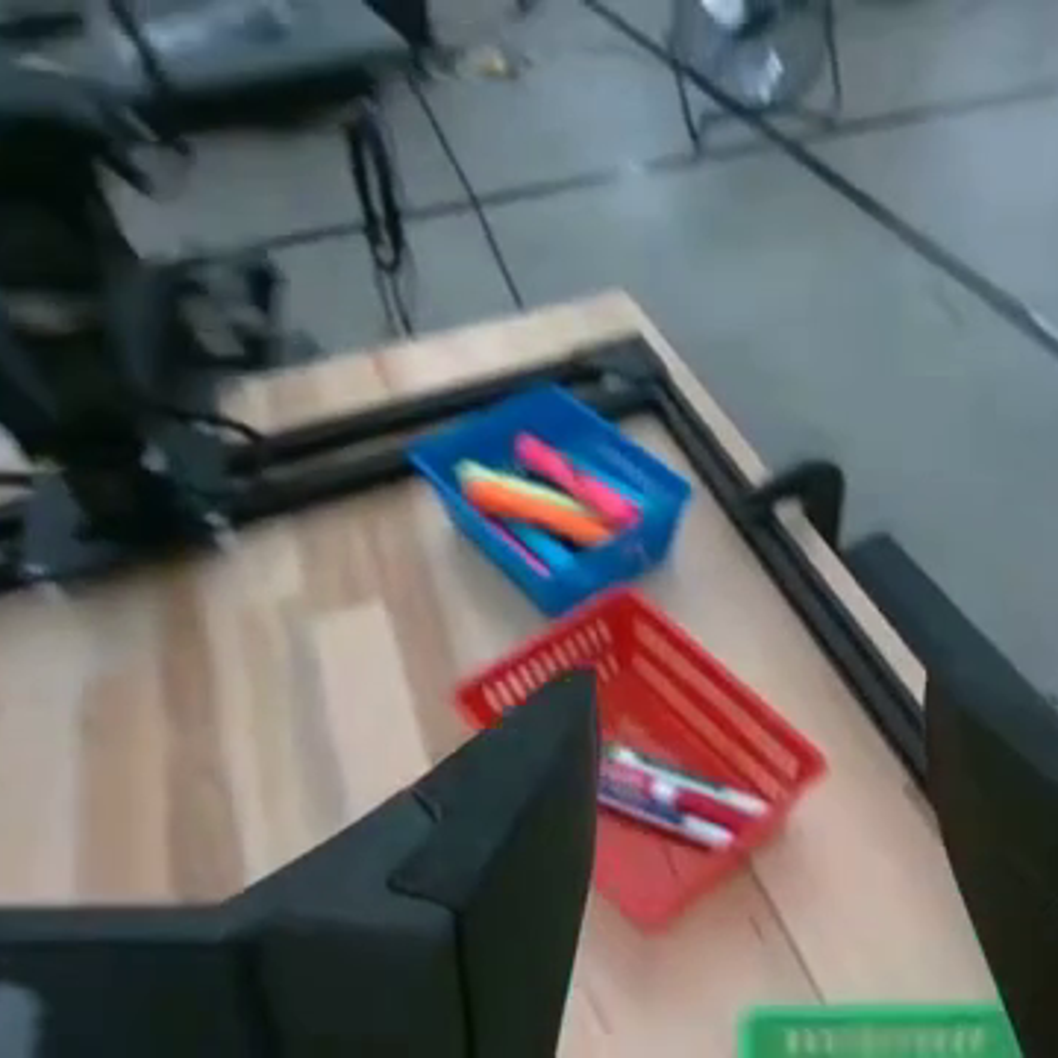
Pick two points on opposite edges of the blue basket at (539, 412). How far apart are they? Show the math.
Real span ≈ 11.9 cm
Opposite edges: (485, 553), (612, 426)
Span in the image = √((612 − 485)² + (553 − 426)²) = 180 px
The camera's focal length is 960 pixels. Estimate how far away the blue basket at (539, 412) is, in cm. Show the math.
Distance from the camera = focal length × real span ÷ span in the image = 960 × 11.9 ÷ 180 = 63.5 cm
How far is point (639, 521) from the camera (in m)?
0.556
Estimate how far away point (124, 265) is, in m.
0.369
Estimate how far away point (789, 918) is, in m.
0.438
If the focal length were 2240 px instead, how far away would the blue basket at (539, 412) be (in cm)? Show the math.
Distance from the camera = focal length × real span ÷ span in the image = 2240 × 11.9 ÷ 180 = 148.1 cm
